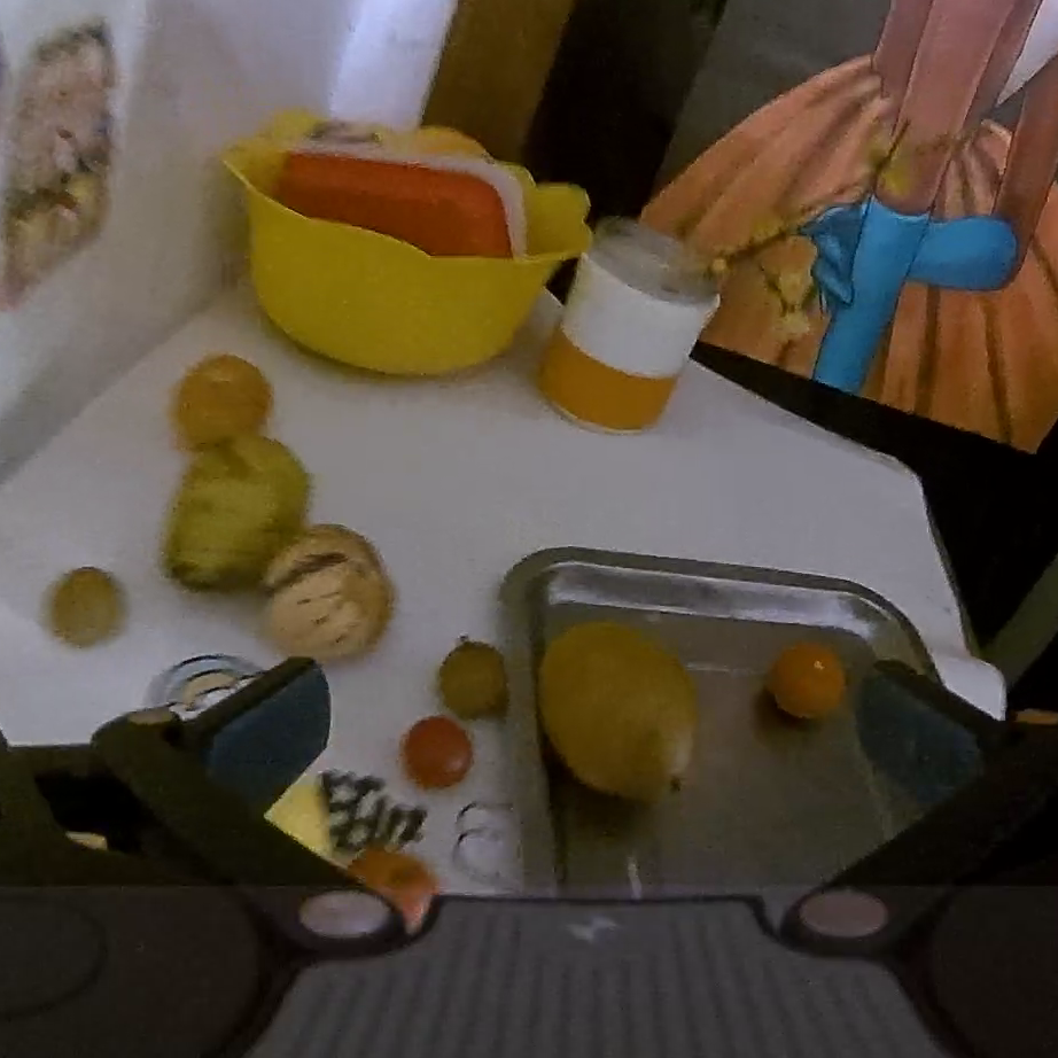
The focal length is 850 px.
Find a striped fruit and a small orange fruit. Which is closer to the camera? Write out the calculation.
Striped fruit: at (327, 589), depth ~ 27.8 cm
Small orange fruit: at (808, 681), depth ~ 34.3 cm
Comparison: 27.8 < 34.3
Closer to the camera: striped fruit
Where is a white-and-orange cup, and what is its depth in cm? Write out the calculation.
Pixel: (625, 343)
Edge pixels: (577, 422), (672, 239)
Size in pixels = sqrt((672 - 577)**2 + (422 - 239)**2) = 206 px
Actual size ~ 11.9 cm
Depth = focal length * actual size / size in pixels = 850 * 11.9 / 206 = 49.1 cm
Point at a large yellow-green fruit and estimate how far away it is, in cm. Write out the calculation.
Pixel: (615, 709)
Edge pixels: (597, 792), (632, 626)
Size in pixels = sqrt((632 - 597)**2 + (792 - 626)**2) = 170 px
Actual size ~ 6.0 cm
Depth = focal length * actual size / size in pixels = 850 * 6.0 / 170 = 30.0 cm
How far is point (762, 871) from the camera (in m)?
0.282
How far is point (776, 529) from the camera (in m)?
0.484
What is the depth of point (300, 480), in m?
0.316
